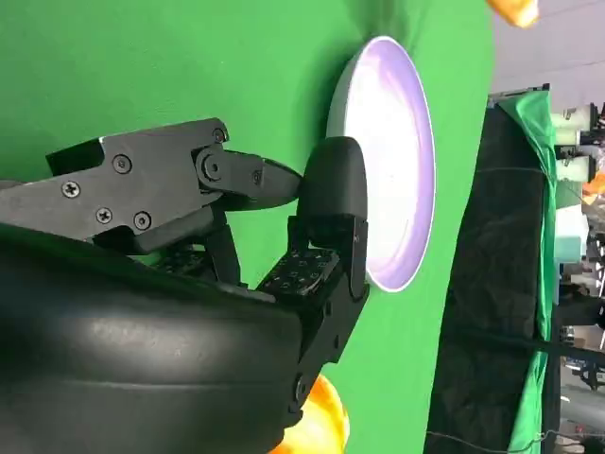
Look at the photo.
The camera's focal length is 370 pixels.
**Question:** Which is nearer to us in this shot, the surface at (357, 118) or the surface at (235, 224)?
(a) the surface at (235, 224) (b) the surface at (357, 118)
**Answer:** a

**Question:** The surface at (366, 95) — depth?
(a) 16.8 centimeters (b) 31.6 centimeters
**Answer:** b

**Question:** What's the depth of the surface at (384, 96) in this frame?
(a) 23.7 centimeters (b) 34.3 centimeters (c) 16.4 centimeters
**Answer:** b

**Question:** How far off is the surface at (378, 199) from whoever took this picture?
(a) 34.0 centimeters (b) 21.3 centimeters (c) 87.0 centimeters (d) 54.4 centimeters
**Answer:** a

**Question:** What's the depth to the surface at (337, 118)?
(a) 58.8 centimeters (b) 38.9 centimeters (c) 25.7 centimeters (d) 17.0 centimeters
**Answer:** c

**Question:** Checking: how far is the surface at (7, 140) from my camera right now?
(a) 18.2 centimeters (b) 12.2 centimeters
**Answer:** b

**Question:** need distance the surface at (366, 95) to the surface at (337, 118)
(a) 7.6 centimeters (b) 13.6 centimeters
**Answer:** a

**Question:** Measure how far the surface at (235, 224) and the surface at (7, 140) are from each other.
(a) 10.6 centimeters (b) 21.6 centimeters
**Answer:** a

